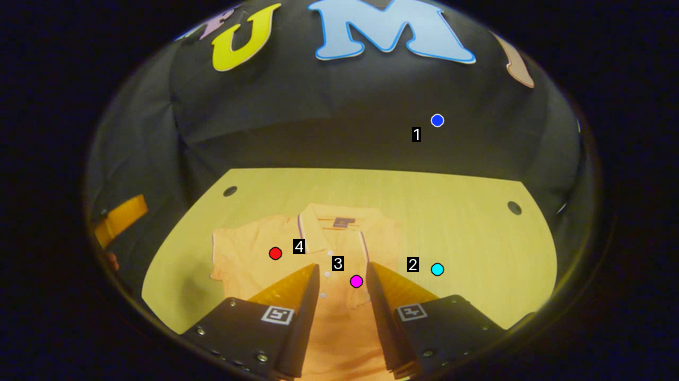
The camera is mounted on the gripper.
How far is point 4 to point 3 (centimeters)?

15.3

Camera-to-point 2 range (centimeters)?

22.1

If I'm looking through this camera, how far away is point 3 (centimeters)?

22.1

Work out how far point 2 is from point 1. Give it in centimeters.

36.6

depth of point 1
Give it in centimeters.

32.4

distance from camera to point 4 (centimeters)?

27.5

